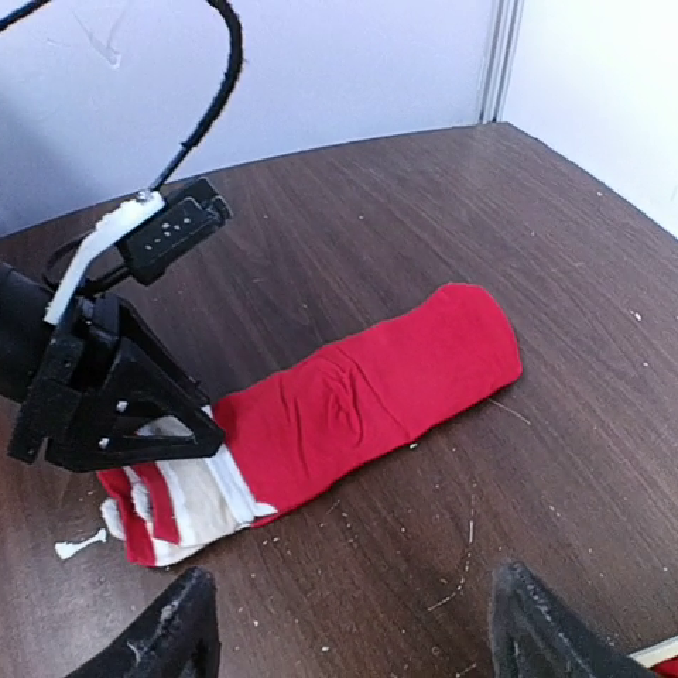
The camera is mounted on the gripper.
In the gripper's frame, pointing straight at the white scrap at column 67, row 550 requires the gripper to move down.
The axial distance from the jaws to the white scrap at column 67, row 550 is 85 mm.
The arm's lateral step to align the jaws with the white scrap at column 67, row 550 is 154 mm left.
